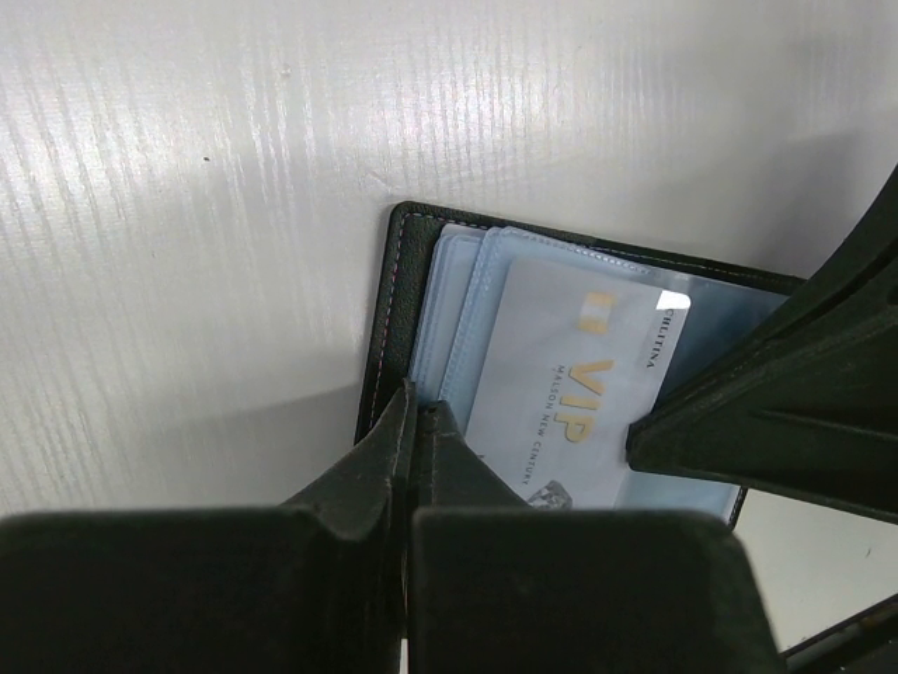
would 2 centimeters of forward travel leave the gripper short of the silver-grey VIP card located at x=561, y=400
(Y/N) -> N
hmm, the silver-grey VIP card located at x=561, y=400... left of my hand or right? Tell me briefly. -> Relative to the gripper, the silver-grey VIP card located at x=561, y=400 is on the right.
